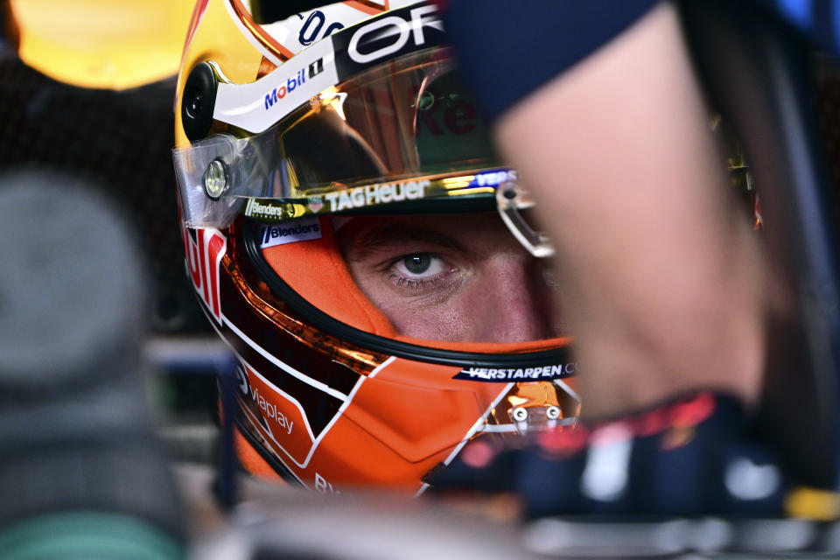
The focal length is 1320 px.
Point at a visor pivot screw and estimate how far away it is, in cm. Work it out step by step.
Location: (199, 101)
Edges: (193, 141), (204, 62)
Size in the image = √((204 - 193)² + (141 - 62)²) = 80 px
True size ≈ 3.9 cm
Depth = focal length · true size / size in the image = 1320 · 3.9 / 80 = 64.3 cm
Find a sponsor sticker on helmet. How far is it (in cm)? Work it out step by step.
Location: (518, 374)
Edges: (452, 377), (577, 370)
Size in the image = √((577 - 452)² + (377 - 370)²) = 125 px
True size ≈ 5.6 cm
Depth = focal length · true size / size in the image = 1320 · 5.6 / 125 = 59.1 cm
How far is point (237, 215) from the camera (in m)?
0.630
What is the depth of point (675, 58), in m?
0.385
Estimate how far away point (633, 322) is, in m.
0.393
